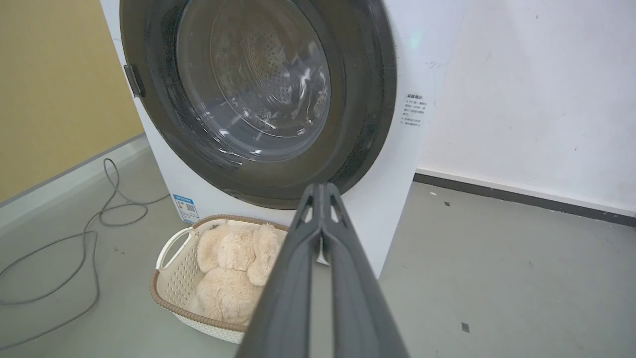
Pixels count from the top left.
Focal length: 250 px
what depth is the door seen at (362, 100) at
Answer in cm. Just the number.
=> 33.5
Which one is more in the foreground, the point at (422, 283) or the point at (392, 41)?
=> point at (392, 41)
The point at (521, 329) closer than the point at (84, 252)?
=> Yep.
